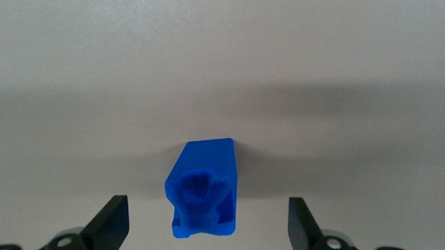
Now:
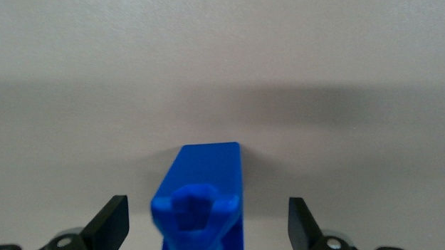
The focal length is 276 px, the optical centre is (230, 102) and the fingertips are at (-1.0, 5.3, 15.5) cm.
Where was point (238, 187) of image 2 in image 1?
[230, 171]
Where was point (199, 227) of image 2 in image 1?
[200, 198]
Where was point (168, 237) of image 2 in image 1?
[178, 206]
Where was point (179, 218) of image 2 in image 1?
[185, 193]
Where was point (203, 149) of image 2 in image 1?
[204, 144]
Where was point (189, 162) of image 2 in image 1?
[192, 154]
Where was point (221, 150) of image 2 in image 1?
[218, 144]
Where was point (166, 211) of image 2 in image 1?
[177, 188]
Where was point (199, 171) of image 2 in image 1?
[200, 160]
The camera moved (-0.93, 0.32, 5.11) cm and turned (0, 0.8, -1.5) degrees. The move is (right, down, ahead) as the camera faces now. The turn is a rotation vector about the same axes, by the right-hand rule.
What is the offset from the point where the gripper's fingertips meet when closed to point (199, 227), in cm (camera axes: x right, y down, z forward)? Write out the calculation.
Match in image 1: (200, 198)
Lens distortion: small
With the camera's turn undone = (200, 198) rotated by (0, -0.8, 1.5) degrees = (194, 197)
Parallax in y = 197 - 227 = -30 px
Pixels from centre = 197 - 102 = 95 px
Depth = (focal length * move down - pixels from centre * move ahead) / parallax = (276 * 0.32 - 95 * 5.11) / (-30) = (88.32 - 485.45) / (-30) = -397.13 / (-30) = 13.2 cm
Right of the camera = (x - centre x) * depth / focal length = (199 - 230) * 13.2 / 276 = -1.5 cm
Down from the camera = (y - centre y) * depth / focal length = (227 - 102) * 13.2 / 276 = 6.0 cm
From the fingertips = (right, down, depth) - fingertips = (-1.5, 6.0, 13.2) - (-1.0, 5.3, 15.5) = (-0.5, 0.7, -2.3) cm
Would closing now pinch that exact spot? yes
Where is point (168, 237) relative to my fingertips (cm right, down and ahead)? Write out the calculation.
Match in image 1: (178, 206)
Lens distortion: small
With the camera's turn undone = (178, 206) rotated by (0, -0.8, 1.5) degrees = (171, 205)
Parallax in y = 205 - 237 = -32 px
Pixels from centre = 205 - 102 = 103 px
Depth = (focal length * move down - pixels from centre * move ahead) / parallax = (276 * 0.32 - 103 * 5.11) / (-32) = (88.32 - 526.33) / (-32) = -438.01 / (-32) = 13.7 cm
Right of the camera = (x - centre x) * depth / focal length = (168 - 230) * 13.7 / 276 = -3.1 cm
Down from the camera = (y - centre y) * depth / focal length = (237 - 102) * 13.7 / 276 = 6.7 cm
From the fingertips = (right, down, depth) - fingertips = (-3.1, 6.7, 13.7) - (-1.0, 5.3, 15.5) = (-2.1, 1.4, -1.8) cm
Would closing now pinch that exact spot? maybe
